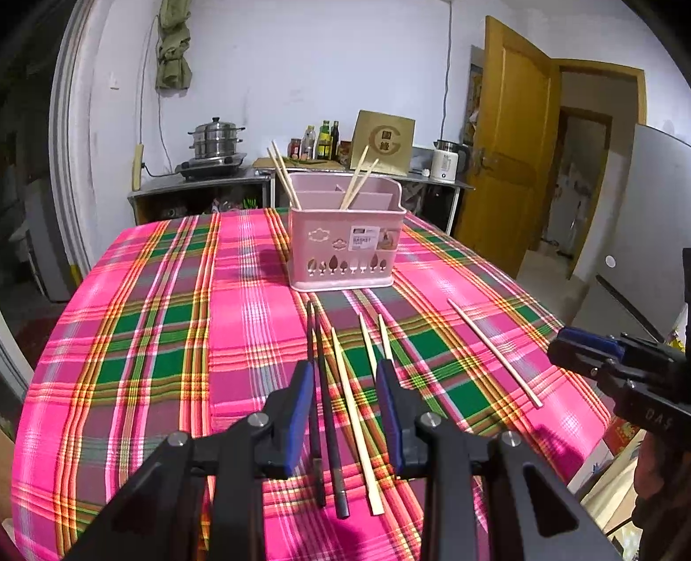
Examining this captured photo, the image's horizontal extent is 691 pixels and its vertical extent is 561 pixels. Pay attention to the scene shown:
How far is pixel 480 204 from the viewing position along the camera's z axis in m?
1.535

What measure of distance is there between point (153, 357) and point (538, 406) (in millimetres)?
405

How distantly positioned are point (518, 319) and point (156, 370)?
0.466 metres

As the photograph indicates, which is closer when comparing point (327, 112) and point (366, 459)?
point (366, 459)

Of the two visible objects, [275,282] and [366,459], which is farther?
[275,282]

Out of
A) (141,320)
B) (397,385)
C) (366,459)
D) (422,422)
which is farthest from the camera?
(141,320)

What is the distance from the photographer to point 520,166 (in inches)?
57.67

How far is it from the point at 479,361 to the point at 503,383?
0.038 meters

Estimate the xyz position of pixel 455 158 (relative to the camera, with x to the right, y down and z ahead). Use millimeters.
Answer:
(591, -668, 1281)

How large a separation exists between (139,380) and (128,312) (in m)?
0.127

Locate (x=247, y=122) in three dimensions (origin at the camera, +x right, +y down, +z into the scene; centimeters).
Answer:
(-58.1, -96.5, 136.2)

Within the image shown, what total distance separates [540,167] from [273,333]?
215.5 centimetres

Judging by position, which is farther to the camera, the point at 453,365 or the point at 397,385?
the point at 453,365

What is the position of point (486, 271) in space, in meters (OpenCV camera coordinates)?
(0.264, -0.021, 0.461)

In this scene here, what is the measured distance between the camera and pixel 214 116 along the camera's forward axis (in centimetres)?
128.3

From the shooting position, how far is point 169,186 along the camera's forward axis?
102.5cm

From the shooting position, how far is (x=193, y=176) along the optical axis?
1.092 m

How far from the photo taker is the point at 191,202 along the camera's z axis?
124.2cm

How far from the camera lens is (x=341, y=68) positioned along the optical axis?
4.249 feet

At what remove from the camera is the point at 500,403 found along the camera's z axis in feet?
0.711

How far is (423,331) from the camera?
0.992 ft

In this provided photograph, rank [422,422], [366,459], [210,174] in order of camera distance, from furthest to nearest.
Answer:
[210,174]
[366,459]
[422,422]

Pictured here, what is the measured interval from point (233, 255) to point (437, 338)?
1.095 ft
